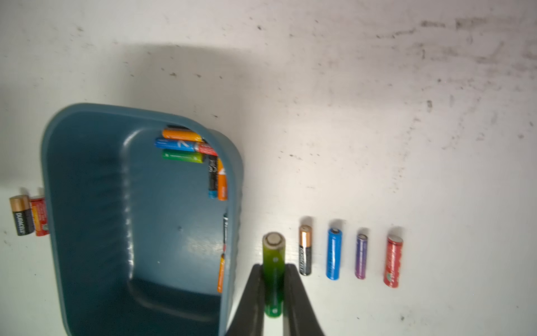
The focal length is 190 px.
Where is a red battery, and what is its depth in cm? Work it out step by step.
Position in the image: (394, 246)
Edges: (390, 286), (395, 235)
Apparent span = sqrt((395 - 390)^2 + (286 - 235)^2) = 51 px
Physical span ≈ 5.1 cm
Depth = focal length * physical span / apparent span = 190 * 5.1 / 51 = 19.0 cm
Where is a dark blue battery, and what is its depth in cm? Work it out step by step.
Position in the image: (334, 233)
Edges: (333, 279), (335, 228)
Apparent span = sqrt((335 - 333)^2 + (279 - 228)^2) = 51 px
Physical span ≈ 5.2 cm
Depth = focal length * physical span / apparent span = 190 * 5.2 / 51 = 19.4 cm
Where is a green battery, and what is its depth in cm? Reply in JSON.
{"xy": [273, 239], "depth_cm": 8.1}
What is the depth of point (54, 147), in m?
0.145
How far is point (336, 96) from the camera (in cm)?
17.4
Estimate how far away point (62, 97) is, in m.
0.207
